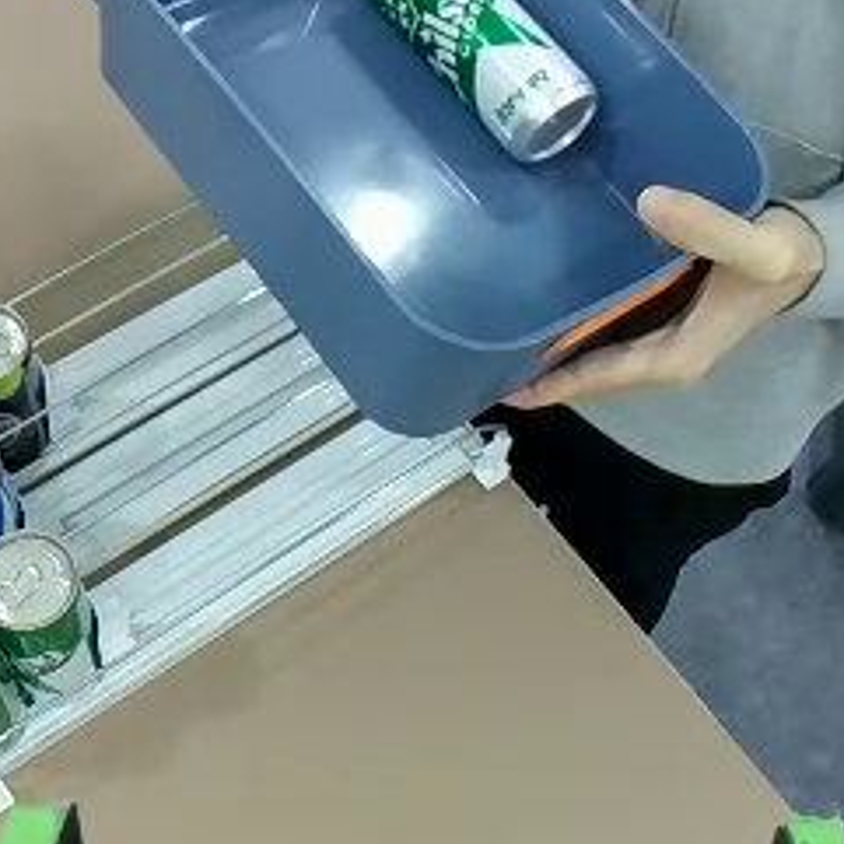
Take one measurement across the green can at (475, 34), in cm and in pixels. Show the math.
Physical span ≈ 5.0 cm
Opposite edges: (435, 73), (512, 1)
Apparent span = √((512 − 435)² + (73 − 1)²) = 105 px
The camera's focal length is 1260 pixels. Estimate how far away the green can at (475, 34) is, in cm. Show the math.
Distance = focal length × physical span ÷ apparent span = 1260 × 5.0 ÷ 105 = 60.0 cm
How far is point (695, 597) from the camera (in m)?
1.756
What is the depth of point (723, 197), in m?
0.545
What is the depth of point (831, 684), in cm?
172.9
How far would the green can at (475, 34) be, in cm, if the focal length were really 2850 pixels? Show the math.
Distance = focal length × physical span ÷ apparent span = 2850 × 5.0 ÷ 105 = 135.7 cm
